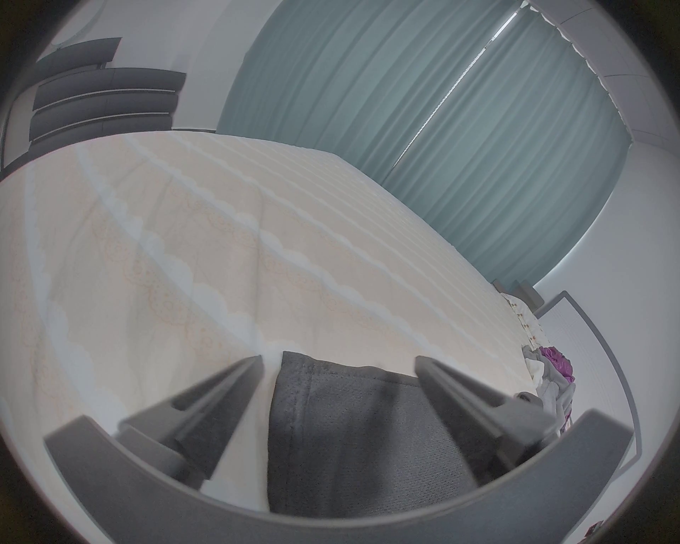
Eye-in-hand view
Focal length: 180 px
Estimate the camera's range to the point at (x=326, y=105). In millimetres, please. 1039 millimetres.
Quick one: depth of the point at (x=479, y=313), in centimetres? 37.3 centimetres.
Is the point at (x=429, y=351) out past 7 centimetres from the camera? Yes.
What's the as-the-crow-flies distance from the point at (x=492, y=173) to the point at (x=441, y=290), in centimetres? 131.6 centimetres.
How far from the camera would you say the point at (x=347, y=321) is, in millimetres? 137 millimetres.
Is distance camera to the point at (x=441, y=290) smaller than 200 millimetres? No.
